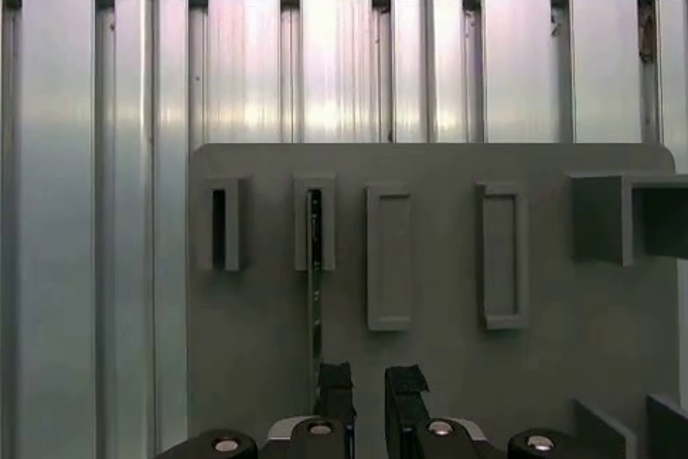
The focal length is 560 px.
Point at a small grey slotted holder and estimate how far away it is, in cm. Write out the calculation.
Position in the image: (507, 268)
Opposite edges: (188, 323), (677, 323)
Apparent span = 677 − 188 = 489 px
Physical span ≈ 20.6 cm
Distance = focal length × physical span / apparent span = 560 × 20.6 / 489 = 23.6 cm
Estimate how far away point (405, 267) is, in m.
0.225
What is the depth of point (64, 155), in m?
0.238
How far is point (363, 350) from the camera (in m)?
0.231
